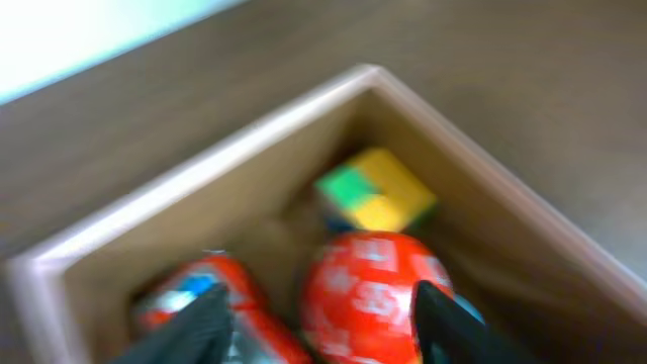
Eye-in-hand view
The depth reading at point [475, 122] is 296 mm.
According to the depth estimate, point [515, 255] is 173 mm from the camera.
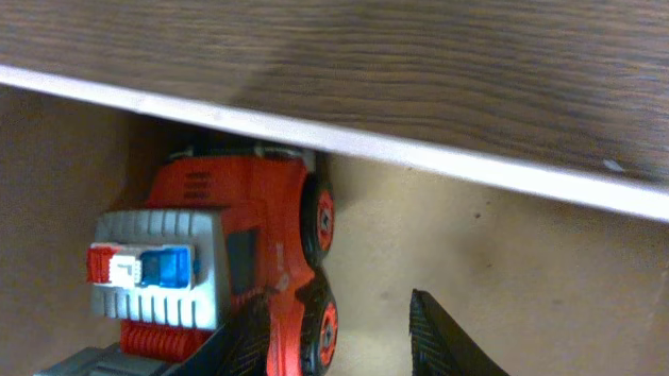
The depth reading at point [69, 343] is 192 mm.
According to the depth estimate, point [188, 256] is 85 mm from the camera.
